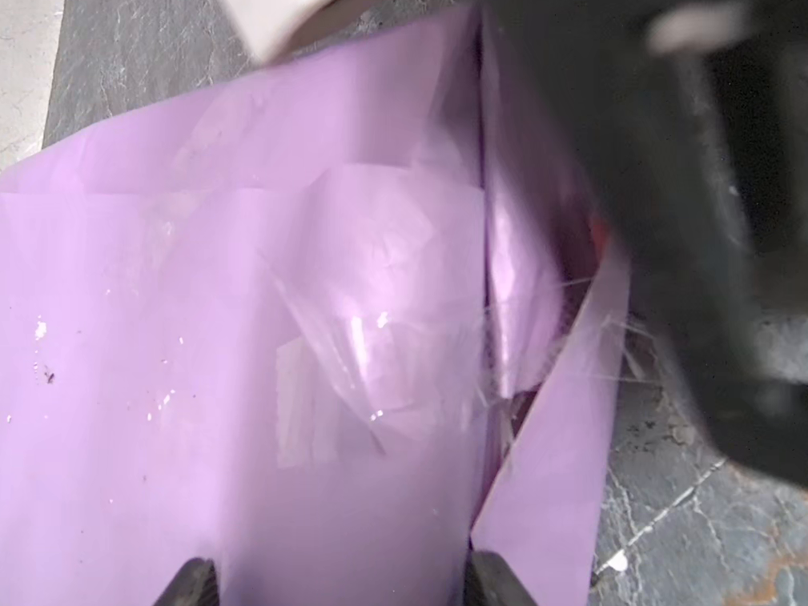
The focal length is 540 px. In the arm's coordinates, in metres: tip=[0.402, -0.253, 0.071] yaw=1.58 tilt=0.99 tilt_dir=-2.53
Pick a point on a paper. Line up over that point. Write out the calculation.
Paper: pixel (198, 349)
Going straight down, the gripper lands at: (338, 601)
Offset right in the picture ~ -0.025 m
Offset up in the picture ~ 0.043 m
Picture right, in the arm's axes = (cos(yaw), sin(yaw)) = (cos(1.58), sin(1.58)) = (-0.009, 1.000)
Picture up, in the arm's axes = (-sin(yaw), cos(yaw)) = (-1.000, -0.009)
Move = offset right * picture right + offset up * picture up = -0.025 * (-0.009, 1.000) + 0.043 * (-1.000, -0.009) = (-0.043, -0.025) m
Target = tip + move = (0.402, -0.253) + (-0.043, -0.025) = (0.359, -0.278) m
Length of the move = sqrt((-0.043)**2 + (-0.025)**2) = 0.050 m
Lined up before moving (within 0.02 m)? 0.050 >= 0.02, so no
